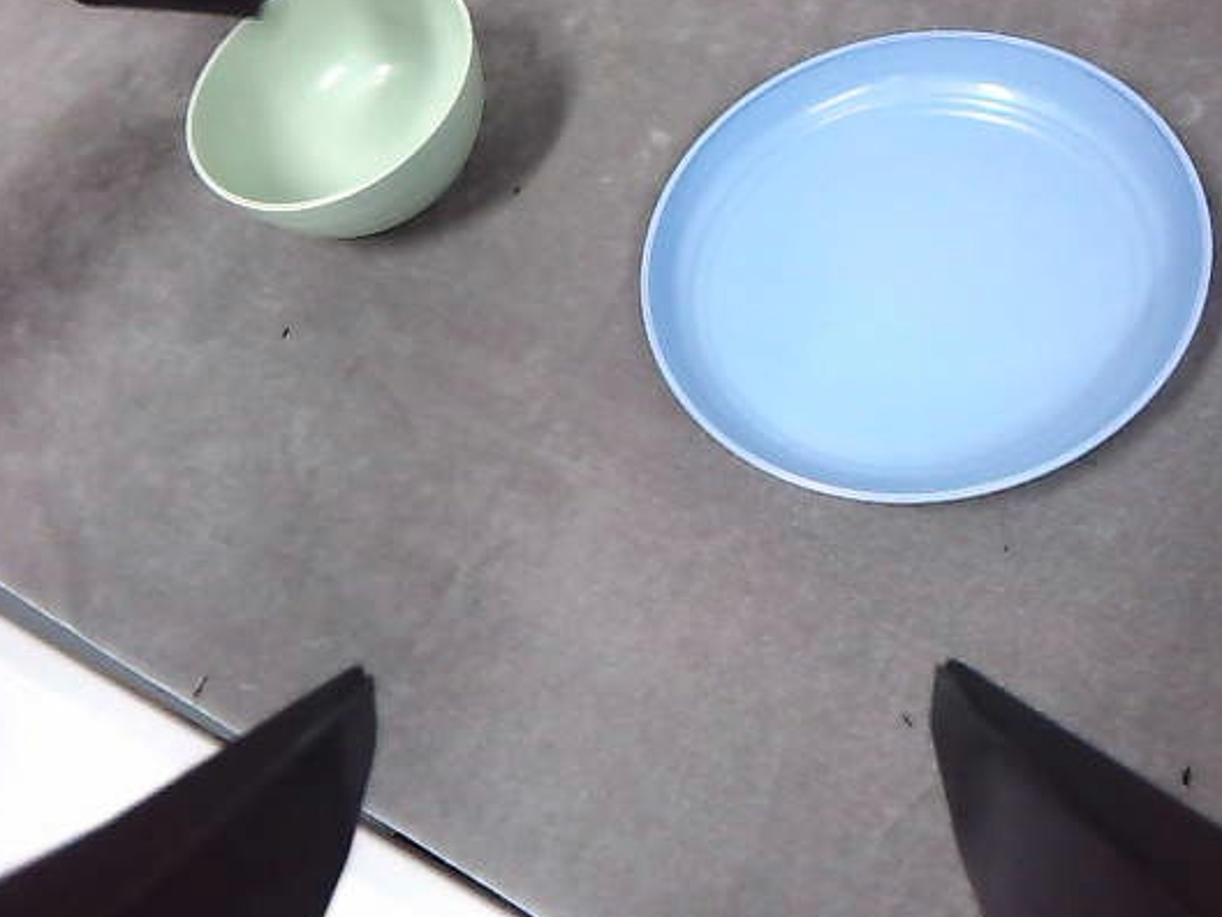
Scanning sideways across the image, starting from which edge, right or left, would the green bowl at pixel <334, 114> turn up sooner?
A: left B: right
-> A
Which half of the photo could be discarded by mistake without losing the green bowl at pixel <334, 114>, right or left?
A: right B: left
-> A
